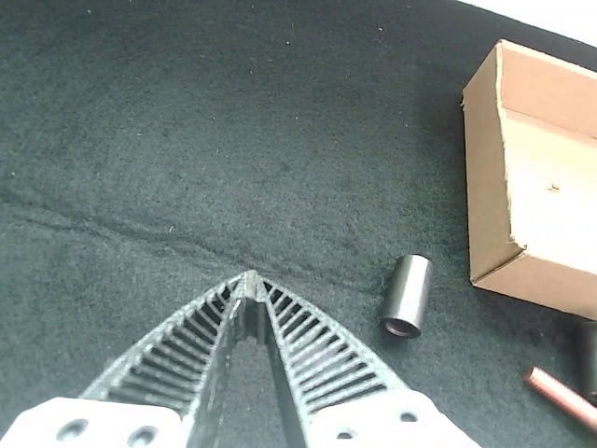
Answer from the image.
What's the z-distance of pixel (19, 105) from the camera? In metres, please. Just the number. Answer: 0.234
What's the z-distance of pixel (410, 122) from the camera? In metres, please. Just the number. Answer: 0.300
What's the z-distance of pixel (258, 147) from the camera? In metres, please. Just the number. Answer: 0.254
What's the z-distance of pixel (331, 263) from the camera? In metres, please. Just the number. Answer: 0.220
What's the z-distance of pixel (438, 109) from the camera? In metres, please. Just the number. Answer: 0.317
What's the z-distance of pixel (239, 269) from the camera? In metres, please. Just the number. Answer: 0.210
